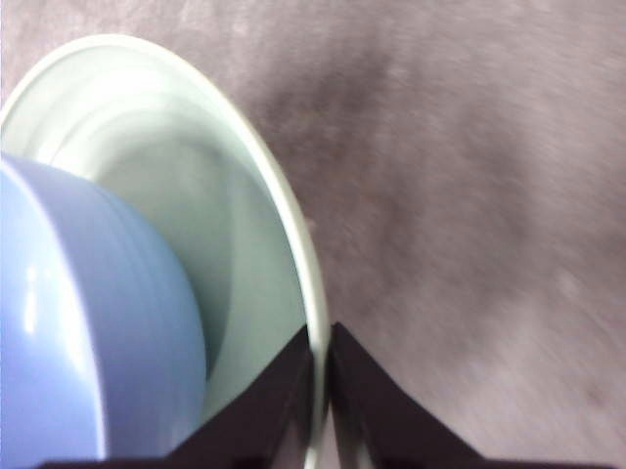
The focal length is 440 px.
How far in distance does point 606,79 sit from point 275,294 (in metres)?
0.155

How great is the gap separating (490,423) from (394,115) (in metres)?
0.145

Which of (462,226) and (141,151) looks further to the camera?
(462,226)

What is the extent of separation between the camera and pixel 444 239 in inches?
7.76

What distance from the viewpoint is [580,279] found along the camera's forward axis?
167mm

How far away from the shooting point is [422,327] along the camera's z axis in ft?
0.642

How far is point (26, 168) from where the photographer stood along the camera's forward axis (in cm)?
11.3

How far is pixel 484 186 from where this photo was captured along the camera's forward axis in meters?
0.192

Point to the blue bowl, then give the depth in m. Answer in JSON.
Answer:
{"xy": [89, 342], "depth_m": 0.095}

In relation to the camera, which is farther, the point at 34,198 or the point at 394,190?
the point at 394,190

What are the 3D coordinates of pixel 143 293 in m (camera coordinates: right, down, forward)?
(-0.046, 0.016, 0.115)

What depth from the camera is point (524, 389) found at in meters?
0.171

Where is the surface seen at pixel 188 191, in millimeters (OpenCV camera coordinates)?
(-48, -15, 158)

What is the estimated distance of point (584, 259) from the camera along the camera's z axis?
0.168m

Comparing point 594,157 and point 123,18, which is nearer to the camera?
point 594,157

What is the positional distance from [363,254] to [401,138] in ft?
0.198

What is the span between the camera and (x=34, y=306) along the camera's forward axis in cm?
17.7

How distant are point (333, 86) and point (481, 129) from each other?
0.290 feet
